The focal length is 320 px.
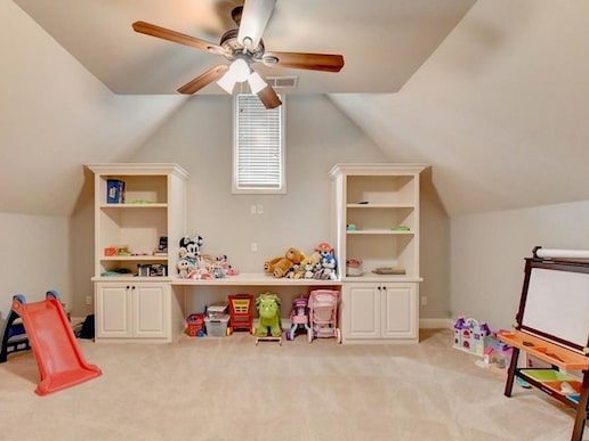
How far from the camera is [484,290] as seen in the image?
381cm

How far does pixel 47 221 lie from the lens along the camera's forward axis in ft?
12.4

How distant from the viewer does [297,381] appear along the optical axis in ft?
8.94

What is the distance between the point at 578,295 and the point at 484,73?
166 cm

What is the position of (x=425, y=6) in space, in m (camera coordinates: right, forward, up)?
(0.78, 2.03, 1.30)

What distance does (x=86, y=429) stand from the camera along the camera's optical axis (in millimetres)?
1972

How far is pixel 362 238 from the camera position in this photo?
4.35 meters

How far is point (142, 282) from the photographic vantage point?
11.6ft

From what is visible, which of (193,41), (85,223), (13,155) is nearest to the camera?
(193,41)

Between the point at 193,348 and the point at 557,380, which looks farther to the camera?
the point at 193,348

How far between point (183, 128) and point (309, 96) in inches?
69.9

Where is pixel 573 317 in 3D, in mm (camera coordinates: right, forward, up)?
(1879, 2317, -659)

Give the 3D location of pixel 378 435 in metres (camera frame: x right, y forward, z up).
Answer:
(0.52, 2.04, -1.35)

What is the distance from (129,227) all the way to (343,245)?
2.76 meters

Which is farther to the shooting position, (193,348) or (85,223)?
(85,223)

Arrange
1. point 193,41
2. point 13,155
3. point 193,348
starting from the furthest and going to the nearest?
point 193,348 → point 13,155 → point 193,41

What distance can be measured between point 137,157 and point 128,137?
0.44 meters

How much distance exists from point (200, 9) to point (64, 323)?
282cm

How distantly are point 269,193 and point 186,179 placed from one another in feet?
3.71

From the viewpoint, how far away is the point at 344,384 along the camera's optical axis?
269 cm

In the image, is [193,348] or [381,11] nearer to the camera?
[381,11]

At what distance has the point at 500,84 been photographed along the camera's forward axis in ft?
7.75

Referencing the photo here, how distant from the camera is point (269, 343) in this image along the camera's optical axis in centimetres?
365
